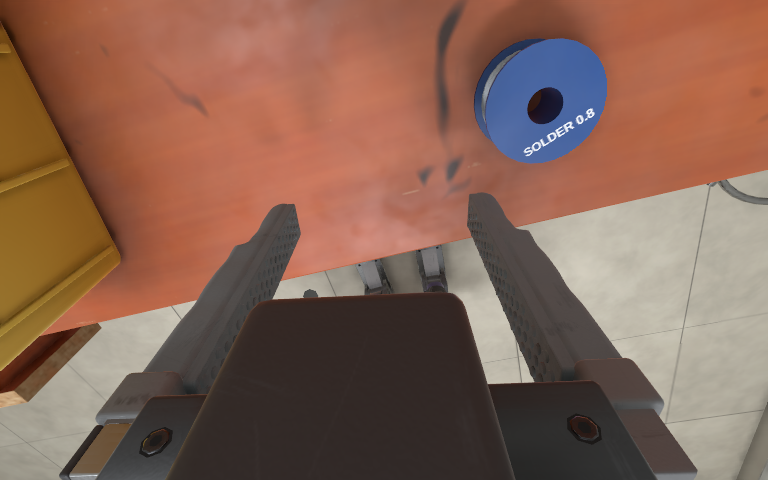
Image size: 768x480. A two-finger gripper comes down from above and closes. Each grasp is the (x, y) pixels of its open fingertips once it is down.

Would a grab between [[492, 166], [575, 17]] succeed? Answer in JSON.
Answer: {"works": true}

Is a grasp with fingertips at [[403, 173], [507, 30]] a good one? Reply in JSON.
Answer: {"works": false, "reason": "finger_hits_object"}

